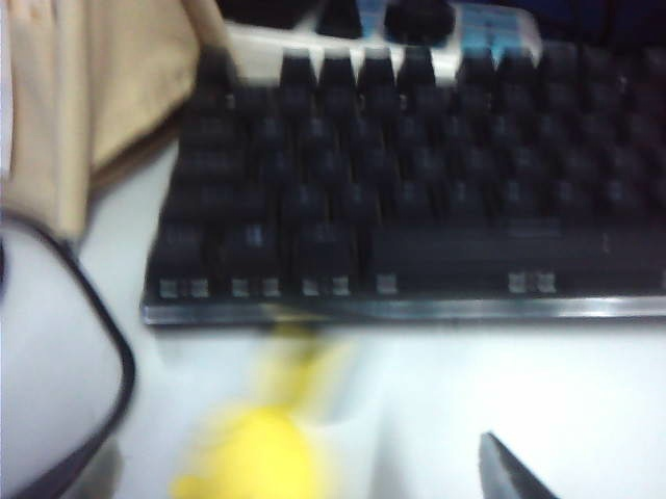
Please report the distance between the fingertips and the doll seen at (255, 457). Roughly is fine.
Around 5 centimeters to the doll seen at (255, 457).
